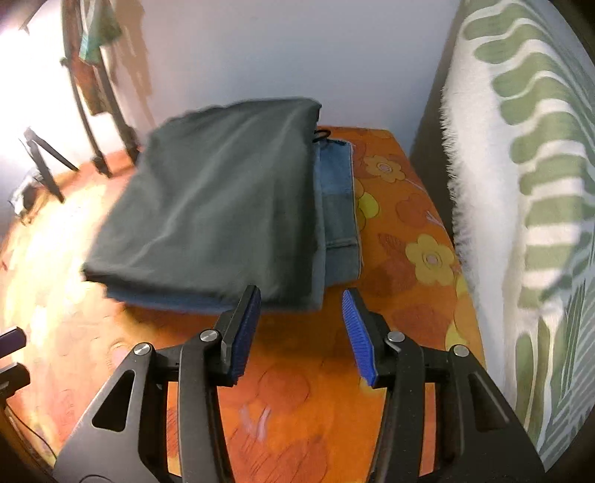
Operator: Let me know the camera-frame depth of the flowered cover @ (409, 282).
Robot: Roughly 9 inches.
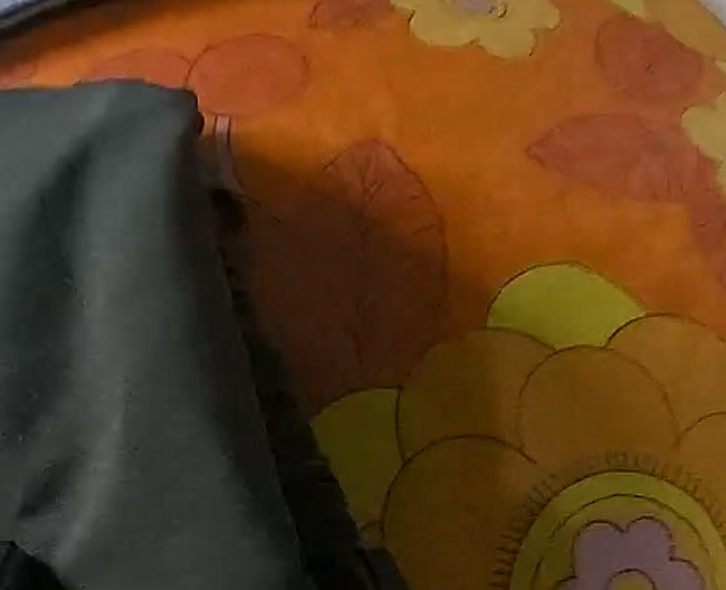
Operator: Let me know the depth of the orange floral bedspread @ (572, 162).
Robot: Roughly 8 inches.
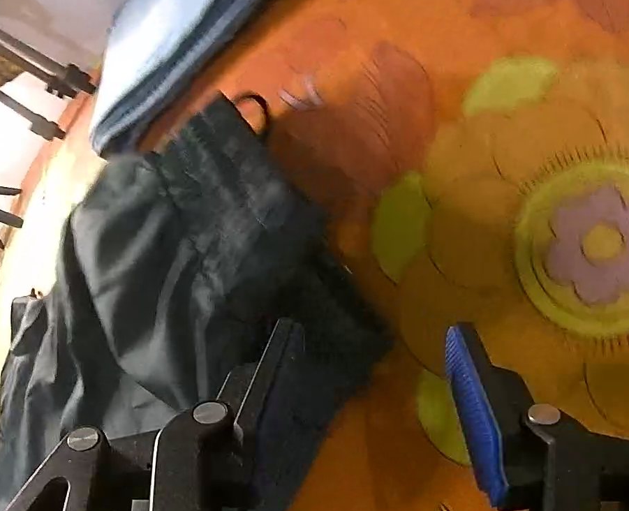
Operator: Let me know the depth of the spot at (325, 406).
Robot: Roughly 6 inches.
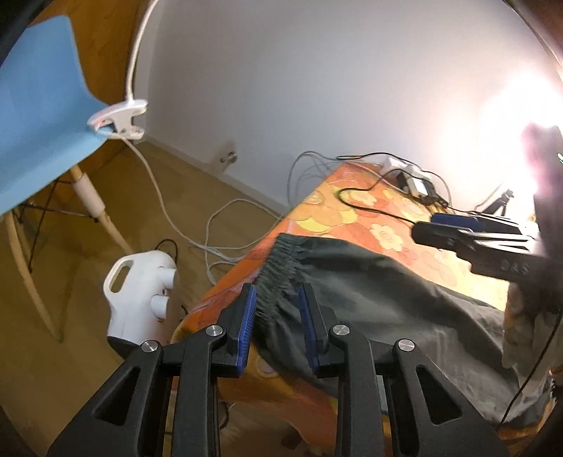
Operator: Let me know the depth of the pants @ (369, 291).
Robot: Roughly 8 inches.
